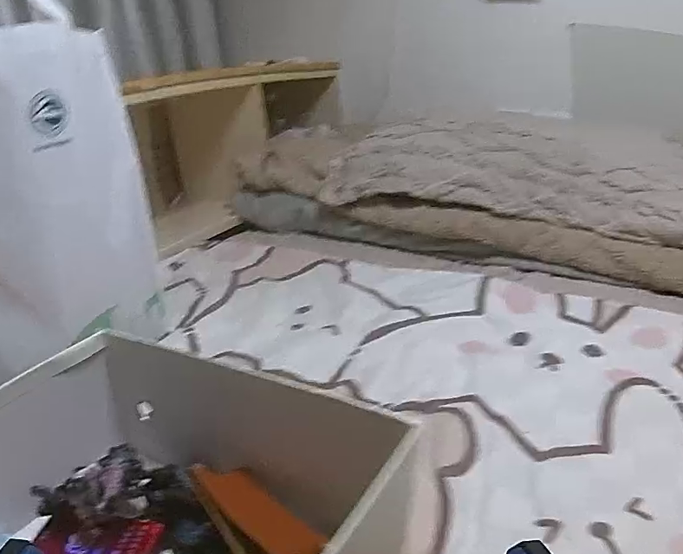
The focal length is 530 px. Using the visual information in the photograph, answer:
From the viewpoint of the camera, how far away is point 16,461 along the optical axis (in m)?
0.316

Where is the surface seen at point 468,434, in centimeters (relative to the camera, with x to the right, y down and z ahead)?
(10.9, 12.9, 42.9)

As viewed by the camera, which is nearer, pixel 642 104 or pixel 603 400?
pixel 603 400

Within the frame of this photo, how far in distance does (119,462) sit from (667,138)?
1.044 metres

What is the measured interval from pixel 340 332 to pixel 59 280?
304 mm

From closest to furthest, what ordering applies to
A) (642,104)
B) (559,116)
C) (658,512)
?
(658,512), (642,104), (559,116)

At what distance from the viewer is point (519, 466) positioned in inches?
15.30

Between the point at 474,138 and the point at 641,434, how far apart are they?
0.589 m

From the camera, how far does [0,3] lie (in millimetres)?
784

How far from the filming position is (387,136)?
89.4 centimetres

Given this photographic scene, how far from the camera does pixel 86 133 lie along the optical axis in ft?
1.488

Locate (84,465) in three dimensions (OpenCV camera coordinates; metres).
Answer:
(-0.206, 0.146, 0.373)

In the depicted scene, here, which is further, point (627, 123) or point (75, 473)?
point (627, 123)

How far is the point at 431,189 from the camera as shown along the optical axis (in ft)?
2.668

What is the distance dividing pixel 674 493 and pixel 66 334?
53.9 centimetres

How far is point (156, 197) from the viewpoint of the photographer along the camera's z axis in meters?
1.143

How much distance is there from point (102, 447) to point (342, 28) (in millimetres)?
1162

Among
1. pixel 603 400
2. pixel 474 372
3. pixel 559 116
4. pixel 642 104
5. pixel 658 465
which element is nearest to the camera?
pixel 658 465

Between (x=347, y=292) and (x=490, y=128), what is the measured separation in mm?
441

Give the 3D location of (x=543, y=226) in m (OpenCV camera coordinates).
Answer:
(0.298, -0.085, 0.756)

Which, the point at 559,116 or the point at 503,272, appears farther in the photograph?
the point at 559,116

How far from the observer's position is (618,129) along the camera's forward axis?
917mm

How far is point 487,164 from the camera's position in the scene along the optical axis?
81.8 cm
